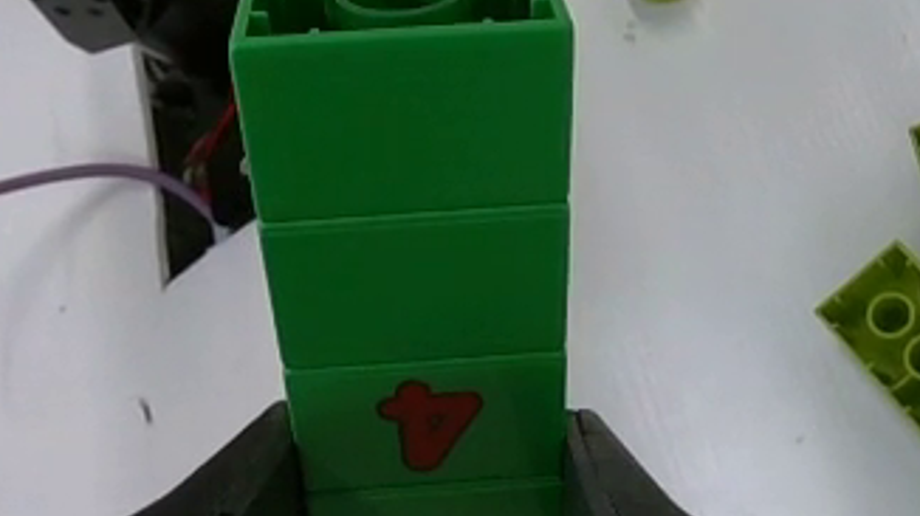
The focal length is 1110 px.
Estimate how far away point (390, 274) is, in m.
0.117
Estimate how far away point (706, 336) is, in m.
0.366
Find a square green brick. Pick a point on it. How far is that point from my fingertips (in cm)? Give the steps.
Where the fingertips would meet: at (435, 430), depth ≈ 14.9 cm
Square green brick: at (450, 283), depth ≈ 11.8 cm
Forward = object depth - fingertip depth = 11.8 - 14.9 = -3.1 cm
Right of the fingertips ≈ 0.3 cm
Down from the fingertips ≈ -2.0 cm
Total distance = √(forward² + right² + down²) = √((-3.1)² + 0.3² + (-2.0)²) = 3.7 cm
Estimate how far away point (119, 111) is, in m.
0.592
